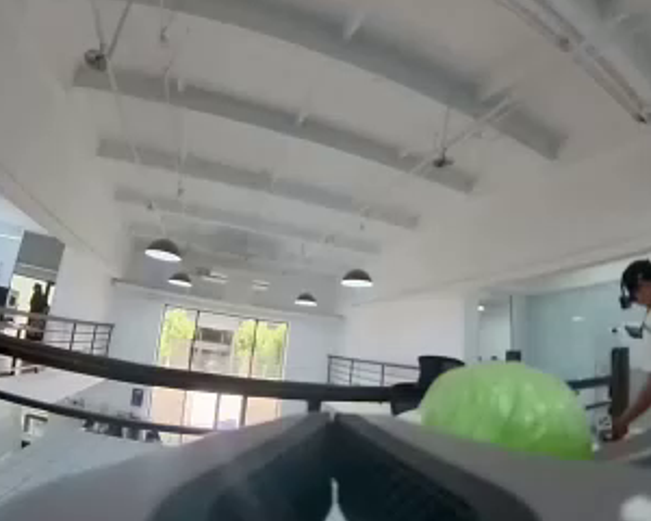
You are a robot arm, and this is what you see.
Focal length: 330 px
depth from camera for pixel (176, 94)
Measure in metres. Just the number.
3.28
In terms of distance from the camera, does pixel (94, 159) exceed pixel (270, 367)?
No.
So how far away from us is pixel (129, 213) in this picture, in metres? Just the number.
5.75
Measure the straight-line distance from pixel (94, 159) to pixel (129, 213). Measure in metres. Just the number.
1.61
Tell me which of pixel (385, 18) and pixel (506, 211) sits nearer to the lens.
pixel (385, 18)
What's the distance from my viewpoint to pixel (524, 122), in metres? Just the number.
3.12
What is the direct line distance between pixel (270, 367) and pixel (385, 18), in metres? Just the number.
6.11
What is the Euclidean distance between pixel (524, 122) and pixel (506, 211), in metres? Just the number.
1.40
